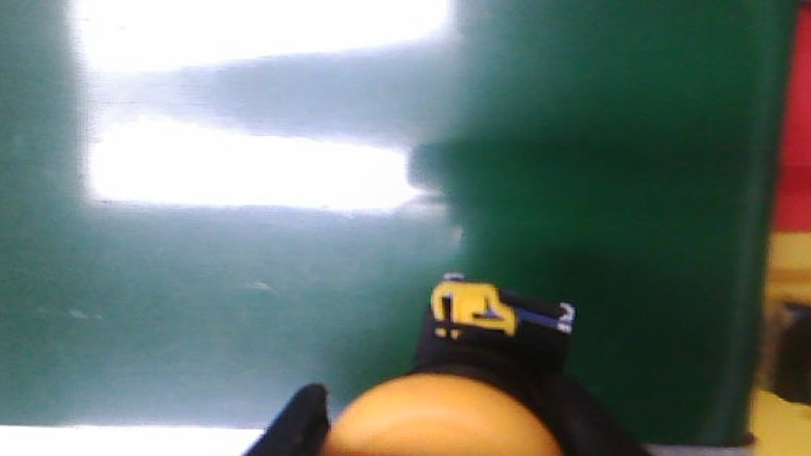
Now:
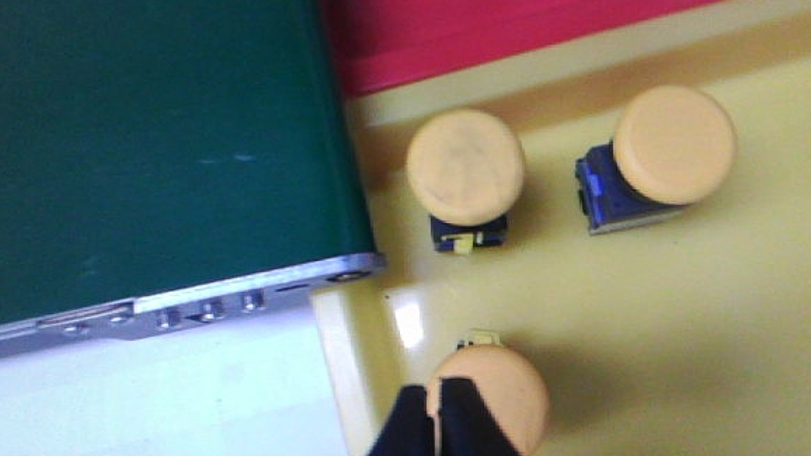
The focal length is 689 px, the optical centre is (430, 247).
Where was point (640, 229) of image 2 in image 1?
out of view
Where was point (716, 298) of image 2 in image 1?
out of view
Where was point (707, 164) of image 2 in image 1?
out of view
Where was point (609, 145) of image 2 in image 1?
out of view
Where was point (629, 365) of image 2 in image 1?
out of view
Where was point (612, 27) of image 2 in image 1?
out of view
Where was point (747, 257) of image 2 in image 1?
out of view
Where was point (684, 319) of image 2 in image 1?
out of view
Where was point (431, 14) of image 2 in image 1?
out of view
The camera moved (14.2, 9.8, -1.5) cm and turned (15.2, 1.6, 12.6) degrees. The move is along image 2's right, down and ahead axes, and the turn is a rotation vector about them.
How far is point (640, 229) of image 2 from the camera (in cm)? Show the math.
In image 1: out of view, so can't triangulate
Depth ≈ 29.0 cm
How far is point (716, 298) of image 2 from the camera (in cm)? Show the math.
In image 1: out of view, so can't triangulate
Depth ≈ 28.4 cm
